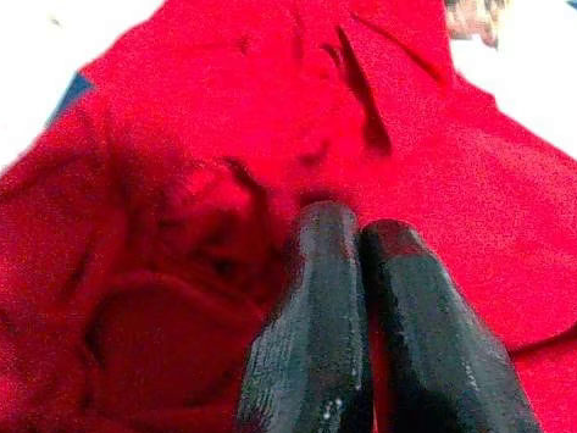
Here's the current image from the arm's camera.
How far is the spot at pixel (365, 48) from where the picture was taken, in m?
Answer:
Along the camera's viewing axis, the spot at pixel (365, 48) is 0.155m out.
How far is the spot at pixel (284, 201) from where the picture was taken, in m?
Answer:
Along the camera's viewing axis, the spot at pixel (284, 201) is 0.139m out.
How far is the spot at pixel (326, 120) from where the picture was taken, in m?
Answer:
Along the camera's viewing axis, the spot at pixel (326, 120) is 0.149m out.
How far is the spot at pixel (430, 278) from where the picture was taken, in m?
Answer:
Along the camera's viewing axis, the spot at pixel (430, 278) is 0.070m out.
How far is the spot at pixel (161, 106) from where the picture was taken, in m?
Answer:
Along the camera's viewing axis, the spot at pixel (161, 106) is 0.153m out.
